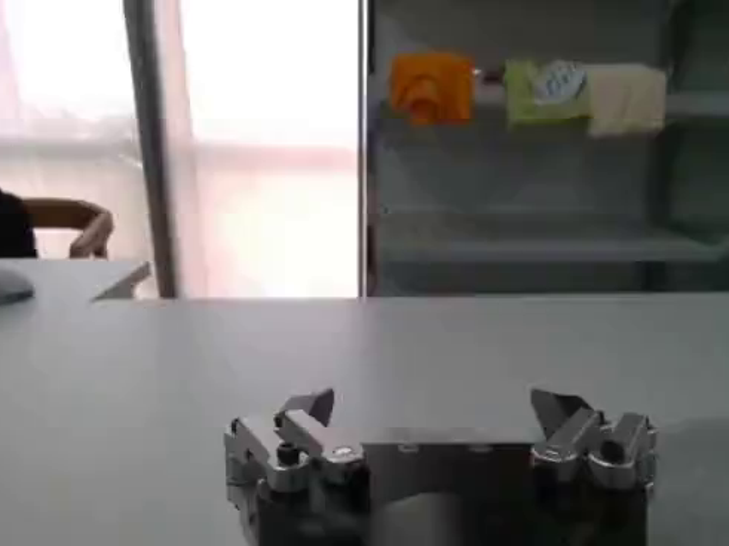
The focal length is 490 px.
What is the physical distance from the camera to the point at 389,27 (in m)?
1.398

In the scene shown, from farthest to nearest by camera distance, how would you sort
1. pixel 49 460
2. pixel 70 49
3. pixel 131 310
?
pixel 70 49 > pixel 131 310 > pixel 49 460

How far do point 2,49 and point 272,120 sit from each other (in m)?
0.859

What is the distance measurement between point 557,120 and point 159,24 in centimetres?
128.1

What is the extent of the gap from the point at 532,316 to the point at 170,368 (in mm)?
391

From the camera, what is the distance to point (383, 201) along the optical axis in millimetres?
1504

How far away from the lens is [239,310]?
593mm

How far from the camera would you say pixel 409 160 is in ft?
4.828

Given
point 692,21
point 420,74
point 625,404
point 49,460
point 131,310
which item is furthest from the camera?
point 692,21

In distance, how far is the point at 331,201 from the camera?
5.534 feet

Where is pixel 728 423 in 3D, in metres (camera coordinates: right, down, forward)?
(0.278, 0.115, 0.348)

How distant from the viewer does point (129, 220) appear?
177.9 cm

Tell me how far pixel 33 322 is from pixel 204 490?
0.380 metres

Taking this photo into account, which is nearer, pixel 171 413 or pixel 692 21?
pixel 171 413

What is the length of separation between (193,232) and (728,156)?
5.601ft

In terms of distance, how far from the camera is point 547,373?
0.434 meters

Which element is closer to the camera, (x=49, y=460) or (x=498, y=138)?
(x=49, y=460)

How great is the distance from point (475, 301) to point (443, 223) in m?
0.794

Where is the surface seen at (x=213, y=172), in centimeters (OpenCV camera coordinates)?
(-50.8, -33.9, 171.0)

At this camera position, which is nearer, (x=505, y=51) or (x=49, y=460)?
(x=49, y=460)

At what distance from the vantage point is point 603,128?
1.081 meters

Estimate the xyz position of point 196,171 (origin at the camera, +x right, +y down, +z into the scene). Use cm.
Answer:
(-56.3, -34.4, 171.2)

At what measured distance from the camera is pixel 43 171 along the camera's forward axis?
174.1 cm
